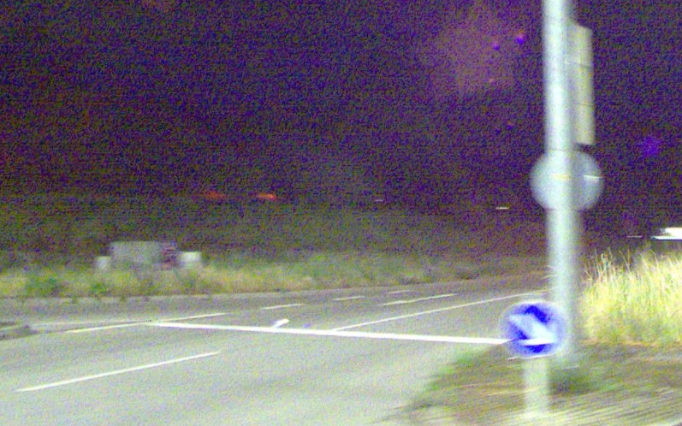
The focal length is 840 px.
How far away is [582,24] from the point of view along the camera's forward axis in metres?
7.86

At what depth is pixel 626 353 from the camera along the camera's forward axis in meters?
8.96

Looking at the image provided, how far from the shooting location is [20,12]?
285ft

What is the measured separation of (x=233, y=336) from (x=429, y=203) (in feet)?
119

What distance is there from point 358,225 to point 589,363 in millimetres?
28234

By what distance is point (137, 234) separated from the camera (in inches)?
1146

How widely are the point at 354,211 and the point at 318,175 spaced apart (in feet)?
21.4

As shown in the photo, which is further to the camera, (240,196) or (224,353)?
(240,196)

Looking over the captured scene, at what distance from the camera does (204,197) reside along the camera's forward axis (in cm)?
3379

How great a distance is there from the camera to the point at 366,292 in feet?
68.9

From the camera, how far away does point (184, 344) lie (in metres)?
11.5

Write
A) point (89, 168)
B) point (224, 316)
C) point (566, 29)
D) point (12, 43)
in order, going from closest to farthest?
point (566, 29)
point (224, 316)
point (89, 168)
point (12, 43)

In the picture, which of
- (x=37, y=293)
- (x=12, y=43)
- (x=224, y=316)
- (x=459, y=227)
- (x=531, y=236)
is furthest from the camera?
(x=12, y=43)

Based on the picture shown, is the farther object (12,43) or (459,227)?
(12,43)

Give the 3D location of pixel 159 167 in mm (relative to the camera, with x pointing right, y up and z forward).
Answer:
(-7174, 1781, 36286)

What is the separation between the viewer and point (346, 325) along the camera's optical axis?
45.0ft

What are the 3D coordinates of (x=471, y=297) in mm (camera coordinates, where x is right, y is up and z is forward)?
(2999, -1857, 19097)

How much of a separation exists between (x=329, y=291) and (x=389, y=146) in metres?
28.2

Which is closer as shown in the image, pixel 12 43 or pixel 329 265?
pixel 329 265

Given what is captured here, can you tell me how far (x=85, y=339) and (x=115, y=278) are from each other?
9.47 m

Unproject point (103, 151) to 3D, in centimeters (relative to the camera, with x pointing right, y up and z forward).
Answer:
(-874, 221, 3413)

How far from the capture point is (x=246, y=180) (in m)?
35.6

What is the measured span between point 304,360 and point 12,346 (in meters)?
3.79
